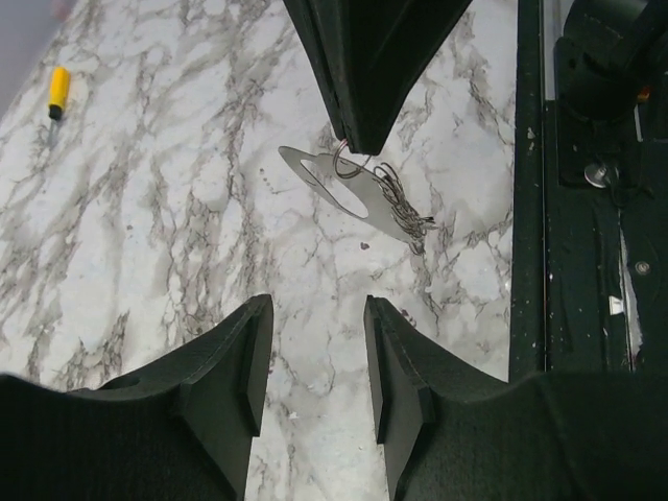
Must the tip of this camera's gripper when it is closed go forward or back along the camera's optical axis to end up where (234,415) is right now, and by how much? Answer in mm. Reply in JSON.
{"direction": "back", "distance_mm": 52}

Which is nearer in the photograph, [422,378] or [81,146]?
[422,378]

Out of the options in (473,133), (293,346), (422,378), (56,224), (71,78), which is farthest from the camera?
(71,78)

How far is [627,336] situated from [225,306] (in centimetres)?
36.2

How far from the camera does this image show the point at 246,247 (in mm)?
435

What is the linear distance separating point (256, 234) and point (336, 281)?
10.6 centimetres

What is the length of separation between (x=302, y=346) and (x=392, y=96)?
0.270m

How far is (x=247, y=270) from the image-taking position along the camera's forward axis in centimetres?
42.3

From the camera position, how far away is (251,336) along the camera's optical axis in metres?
0.115

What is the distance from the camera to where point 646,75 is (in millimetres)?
339

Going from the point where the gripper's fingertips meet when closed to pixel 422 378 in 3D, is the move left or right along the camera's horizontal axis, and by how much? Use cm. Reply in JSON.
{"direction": "right", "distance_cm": 2.3}

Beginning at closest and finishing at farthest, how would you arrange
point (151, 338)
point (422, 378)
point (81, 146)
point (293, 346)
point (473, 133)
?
1. point (422, 378)
2. point (293, 346)
3. point (151, 338)
4. point (473, 133)
5. point (81, 146)

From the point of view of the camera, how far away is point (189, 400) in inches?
2.69

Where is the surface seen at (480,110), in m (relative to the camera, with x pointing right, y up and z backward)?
(0.160, 0.162, -0.454)

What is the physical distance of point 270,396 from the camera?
367 millimetres

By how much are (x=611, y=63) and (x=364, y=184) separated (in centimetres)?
27.8

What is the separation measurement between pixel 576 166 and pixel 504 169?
0.219 feet

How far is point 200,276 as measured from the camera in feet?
1.412

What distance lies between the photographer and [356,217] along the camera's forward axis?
42.5cm

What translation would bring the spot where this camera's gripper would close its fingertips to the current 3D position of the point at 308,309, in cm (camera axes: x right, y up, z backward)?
(-2.1, -3.3, -24.5)

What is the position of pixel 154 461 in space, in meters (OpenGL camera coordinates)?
(-0.027, -0.030, -0.059)

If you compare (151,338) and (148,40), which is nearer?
(151,338)

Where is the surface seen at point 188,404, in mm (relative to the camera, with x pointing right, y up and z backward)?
(-25, -25, -68)

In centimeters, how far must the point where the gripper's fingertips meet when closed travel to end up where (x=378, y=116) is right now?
7.9

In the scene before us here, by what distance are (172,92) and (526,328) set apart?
52.3cm

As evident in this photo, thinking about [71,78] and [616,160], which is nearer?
[616,160]

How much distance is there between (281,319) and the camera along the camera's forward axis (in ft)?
1.297
